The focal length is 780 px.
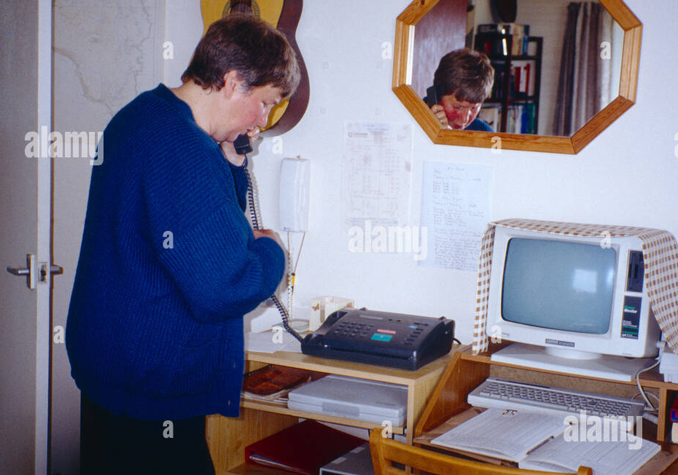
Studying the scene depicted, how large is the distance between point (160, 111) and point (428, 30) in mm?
1126

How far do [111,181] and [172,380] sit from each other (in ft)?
1.41

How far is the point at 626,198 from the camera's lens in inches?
87.0

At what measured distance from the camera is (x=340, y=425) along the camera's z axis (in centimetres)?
259

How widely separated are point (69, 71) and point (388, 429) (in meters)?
1.70

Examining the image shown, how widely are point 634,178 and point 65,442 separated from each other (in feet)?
7.17

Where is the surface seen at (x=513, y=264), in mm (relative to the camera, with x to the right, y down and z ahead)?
(477, 72, 2100)

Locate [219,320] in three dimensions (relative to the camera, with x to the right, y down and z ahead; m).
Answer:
(-0.25, 0.18, 1.66)

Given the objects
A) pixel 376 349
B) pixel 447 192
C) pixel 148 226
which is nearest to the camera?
pixel 148 226

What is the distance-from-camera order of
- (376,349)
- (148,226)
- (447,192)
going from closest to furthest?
(148,226) → (376,349) → (447,192)

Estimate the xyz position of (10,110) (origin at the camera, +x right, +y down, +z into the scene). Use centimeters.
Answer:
(-94, -36, 231)

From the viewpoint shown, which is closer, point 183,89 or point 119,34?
point 183,89

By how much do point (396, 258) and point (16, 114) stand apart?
1.20 metres

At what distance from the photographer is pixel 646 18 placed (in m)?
2.15

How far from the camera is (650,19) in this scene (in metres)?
2.15

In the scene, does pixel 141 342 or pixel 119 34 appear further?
pixel 119 34

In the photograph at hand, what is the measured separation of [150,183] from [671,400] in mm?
1433

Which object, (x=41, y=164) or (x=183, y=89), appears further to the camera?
(x=41, y=164)

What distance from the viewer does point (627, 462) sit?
169cm

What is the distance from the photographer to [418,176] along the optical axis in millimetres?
2474

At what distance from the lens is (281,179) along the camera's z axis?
2606 mm

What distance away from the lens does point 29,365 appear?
2206 mm

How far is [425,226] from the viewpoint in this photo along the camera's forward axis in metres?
2.47
